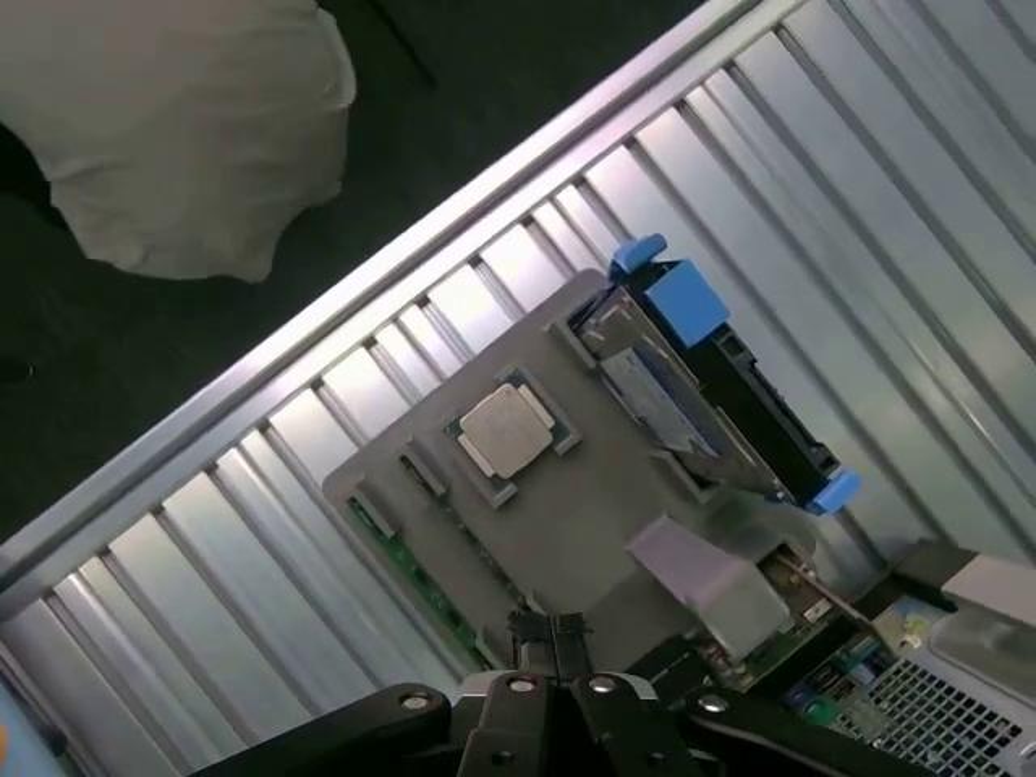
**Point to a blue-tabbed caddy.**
(x=713, y=363)

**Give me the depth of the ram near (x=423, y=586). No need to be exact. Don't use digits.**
Fourteen inches

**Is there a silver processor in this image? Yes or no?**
Yes

